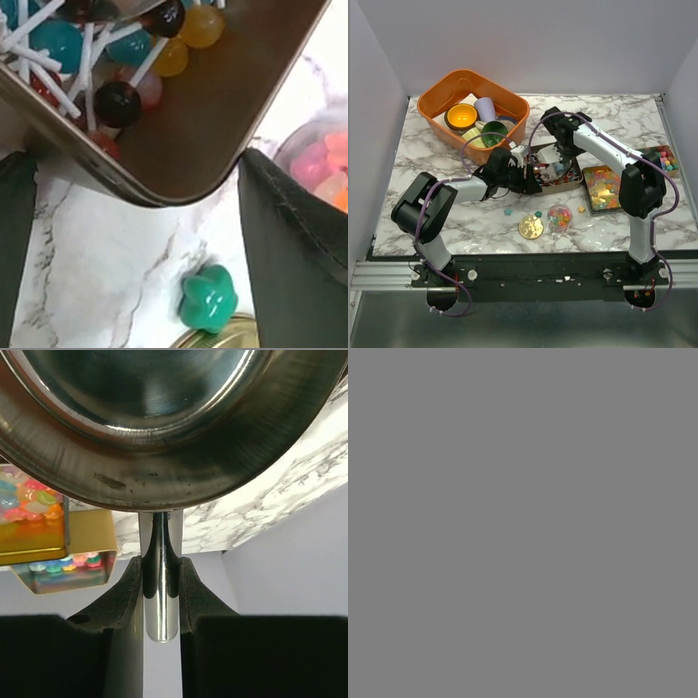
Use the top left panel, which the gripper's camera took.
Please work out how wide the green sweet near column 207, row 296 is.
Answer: about 2.1 centimetres
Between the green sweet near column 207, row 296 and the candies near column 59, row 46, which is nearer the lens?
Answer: the candies
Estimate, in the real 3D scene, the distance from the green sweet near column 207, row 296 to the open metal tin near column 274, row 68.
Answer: about 9.9 centimetres
